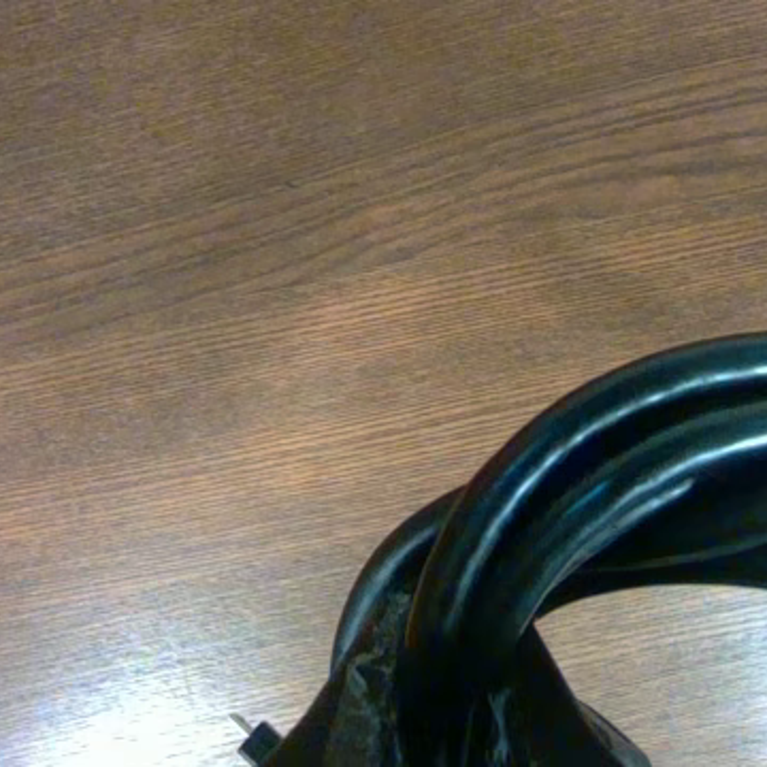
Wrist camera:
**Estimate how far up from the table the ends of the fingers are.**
about 16.7 centimetres

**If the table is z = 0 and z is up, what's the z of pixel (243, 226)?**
about 0.0 centimetres

